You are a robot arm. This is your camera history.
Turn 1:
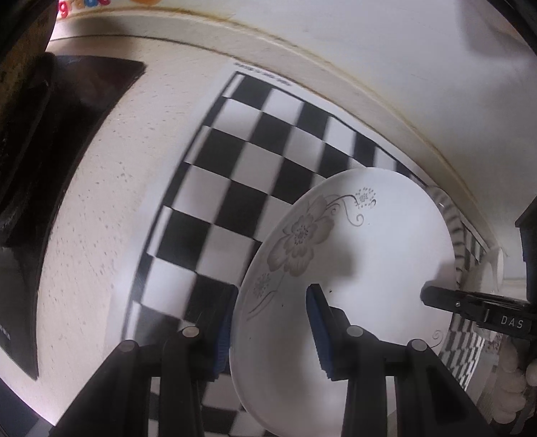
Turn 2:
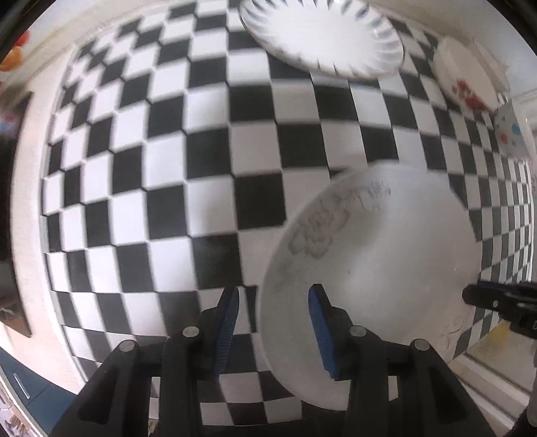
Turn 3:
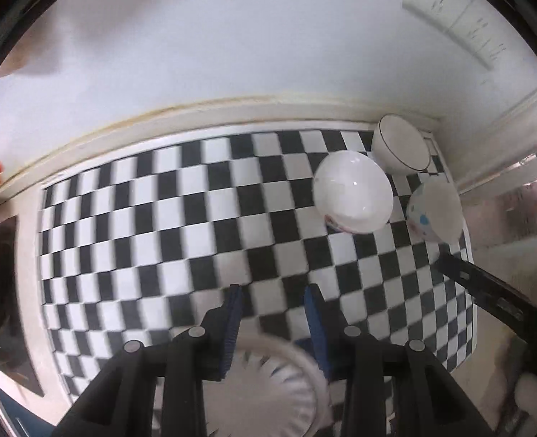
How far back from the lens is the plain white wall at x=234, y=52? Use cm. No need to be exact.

21

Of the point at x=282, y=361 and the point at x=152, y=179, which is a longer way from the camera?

point at x=152, y=179

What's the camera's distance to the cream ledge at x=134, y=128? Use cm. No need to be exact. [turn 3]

26

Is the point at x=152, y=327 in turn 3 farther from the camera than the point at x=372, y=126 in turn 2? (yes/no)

yes

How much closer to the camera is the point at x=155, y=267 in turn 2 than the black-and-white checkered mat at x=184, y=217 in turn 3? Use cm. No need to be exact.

12

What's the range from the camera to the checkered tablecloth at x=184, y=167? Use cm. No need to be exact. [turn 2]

16

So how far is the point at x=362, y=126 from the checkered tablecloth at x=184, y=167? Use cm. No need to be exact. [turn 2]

15

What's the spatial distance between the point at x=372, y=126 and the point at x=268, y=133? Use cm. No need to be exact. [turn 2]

9

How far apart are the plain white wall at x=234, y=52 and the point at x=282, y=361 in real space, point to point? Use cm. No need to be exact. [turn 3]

36

